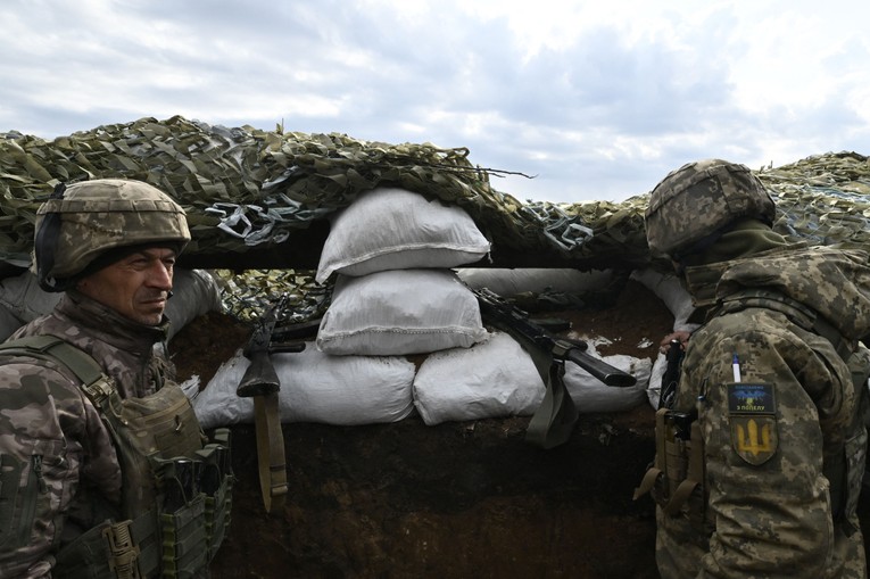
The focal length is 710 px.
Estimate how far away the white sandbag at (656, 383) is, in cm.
311.3
